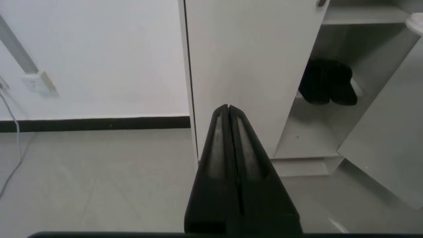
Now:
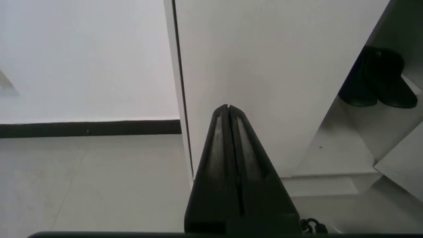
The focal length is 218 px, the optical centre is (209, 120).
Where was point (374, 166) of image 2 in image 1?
[337, 151]
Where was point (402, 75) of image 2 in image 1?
[351, 80]
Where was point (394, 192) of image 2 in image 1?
[357, 172]
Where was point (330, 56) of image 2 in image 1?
[287, 72]
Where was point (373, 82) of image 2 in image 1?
[329, 87]
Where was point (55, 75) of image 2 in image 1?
[90, 80]
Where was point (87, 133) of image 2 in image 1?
[111, 127]
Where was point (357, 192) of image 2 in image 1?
[328, 173]
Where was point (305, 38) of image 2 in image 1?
[270, 62]
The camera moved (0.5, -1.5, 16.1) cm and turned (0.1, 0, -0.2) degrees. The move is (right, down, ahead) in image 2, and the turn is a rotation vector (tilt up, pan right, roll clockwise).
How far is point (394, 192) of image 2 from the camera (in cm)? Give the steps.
Match in image 1: (357, 172)
Lens distortion: small
Without the rotation = (357, 172) rotated by (-0.1, 0, 0.2) degrees = (357, 173)
Shift in x = 357 − 394 = -37 px
Pixels from centre = 357 − 209 = 148 px
Depth = (focal length × move right − pixels from centre × move ahead) ÷ shift = (218 × 0.5 − 148 × 16.1) ÷ (-37) = (109 − 2382.8) ÷ (-37) = -2273.8 ÷ (-37) = 61.5 cm
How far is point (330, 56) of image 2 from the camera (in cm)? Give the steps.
Match in image 1: (287, 72)
Lens distortion: small
Without the rotation = (287, 72) rotated by (-0.1, 0, 0.2) degrees = (287, 73)
Shift in x = 287 − 330 = -43 px
Pixels from centre = 287 − 209 = 78 px
Depth = (focal length × move right − pixels from centre × move ahead) ÷ shift = (218 × 0.5 − 78 × 16.1) ÷ (-43) = (109 − 1255.8) ÷ (-43) = -1146.8 ÷ (-43) = 26.7 cm
